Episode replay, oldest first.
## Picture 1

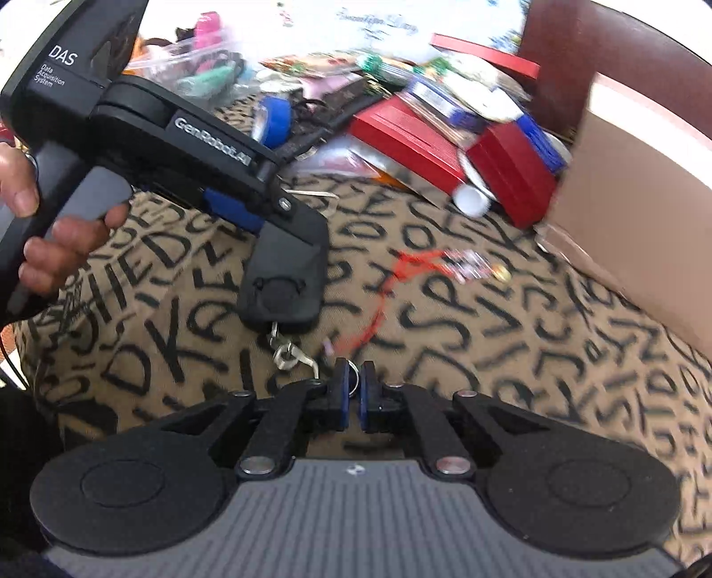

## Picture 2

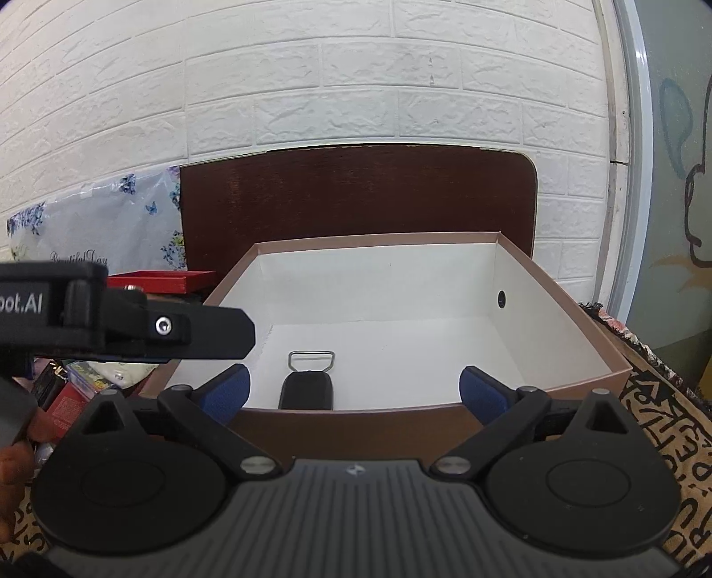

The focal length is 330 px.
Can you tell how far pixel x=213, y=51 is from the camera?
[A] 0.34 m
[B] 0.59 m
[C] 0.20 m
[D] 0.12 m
[A]
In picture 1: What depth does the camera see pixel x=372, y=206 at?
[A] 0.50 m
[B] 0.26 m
[B]
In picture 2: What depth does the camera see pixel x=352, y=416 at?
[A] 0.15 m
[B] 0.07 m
[A]
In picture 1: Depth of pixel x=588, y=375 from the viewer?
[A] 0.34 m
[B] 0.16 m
[B]
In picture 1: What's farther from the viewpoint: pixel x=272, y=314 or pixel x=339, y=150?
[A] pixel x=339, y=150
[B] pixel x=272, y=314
[A]
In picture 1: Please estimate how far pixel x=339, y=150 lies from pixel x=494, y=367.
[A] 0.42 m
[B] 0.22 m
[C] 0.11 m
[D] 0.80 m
[B]
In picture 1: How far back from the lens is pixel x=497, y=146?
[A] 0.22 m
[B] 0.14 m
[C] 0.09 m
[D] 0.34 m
[A]
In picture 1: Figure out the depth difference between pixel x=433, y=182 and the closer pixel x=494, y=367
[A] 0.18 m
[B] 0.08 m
[B]
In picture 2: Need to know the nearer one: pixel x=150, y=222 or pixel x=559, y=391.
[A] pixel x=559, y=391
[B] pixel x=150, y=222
[A]
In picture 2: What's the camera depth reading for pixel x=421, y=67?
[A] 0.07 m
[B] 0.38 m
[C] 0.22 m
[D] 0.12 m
[B]
